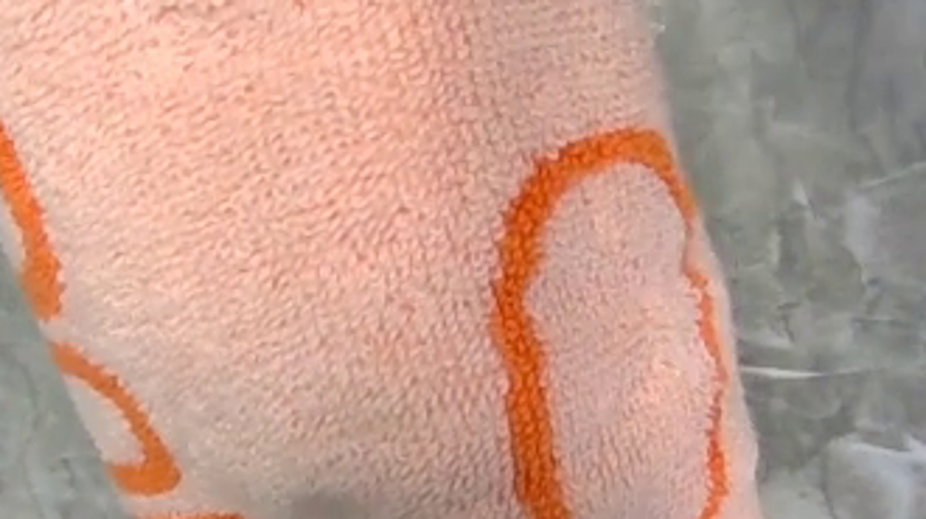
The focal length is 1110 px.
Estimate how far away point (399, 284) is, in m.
0.113
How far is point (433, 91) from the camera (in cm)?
10.8
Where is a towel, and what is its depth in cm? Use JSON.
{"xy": [284, 32], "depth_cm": 10.6}
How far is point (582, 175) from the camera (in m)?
0.117
